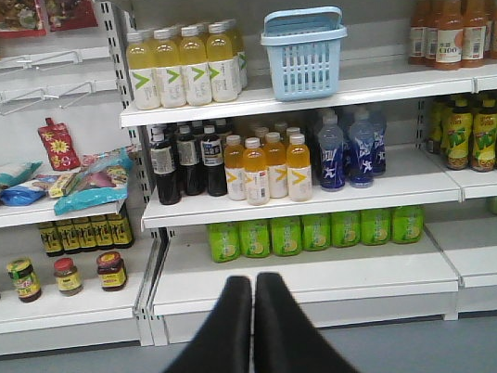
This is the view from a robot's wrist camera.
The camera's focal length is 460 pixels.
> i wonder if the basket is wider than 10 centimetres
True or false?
true
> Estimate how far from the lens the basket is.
106.1 centimetres
